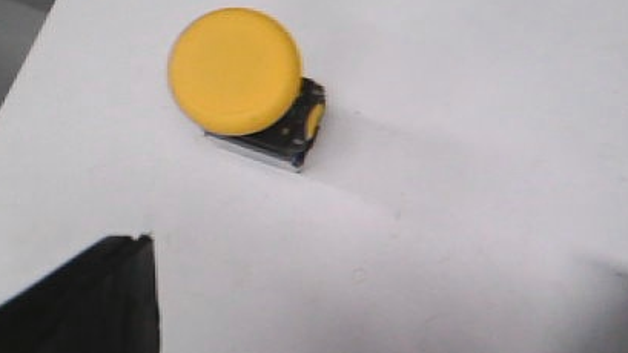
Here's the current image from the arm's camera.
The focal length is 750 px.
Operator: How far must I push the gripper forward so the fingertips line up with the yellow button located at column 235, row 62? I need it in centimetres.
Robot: Roughly 10.7 cm.
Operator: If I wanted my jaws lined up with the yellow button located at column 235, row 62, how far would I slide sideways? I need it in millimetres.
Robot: Left 45 mm.
